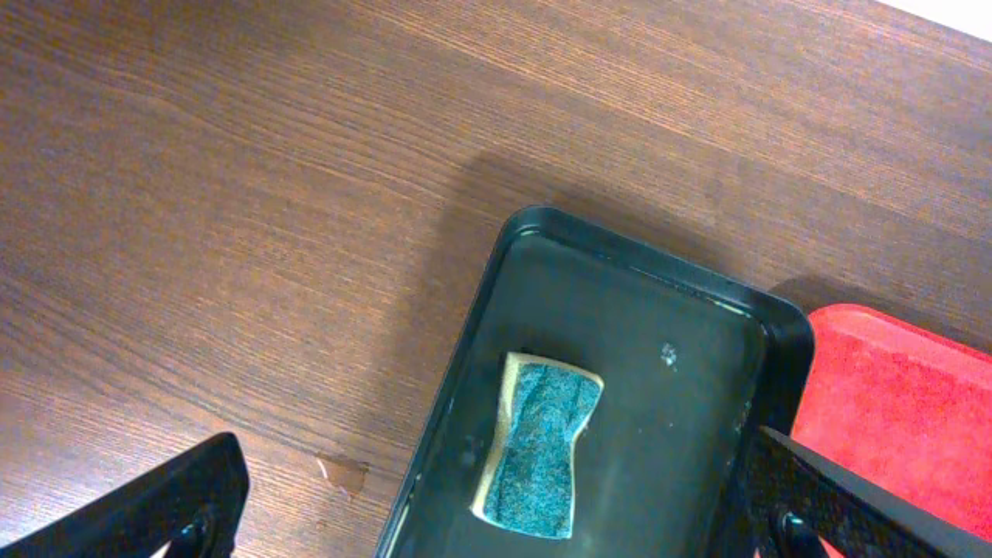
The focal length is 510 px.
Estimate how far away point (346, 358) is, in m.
0.304
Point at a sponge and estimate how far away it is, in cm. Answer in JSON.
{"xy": [549, 392], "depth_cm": 27.8}
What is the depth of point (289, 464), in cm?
29.5
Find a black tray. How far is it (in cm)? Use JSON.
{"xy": [591, 301], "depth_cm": 31.5}
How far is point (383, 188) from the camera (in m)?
0.319
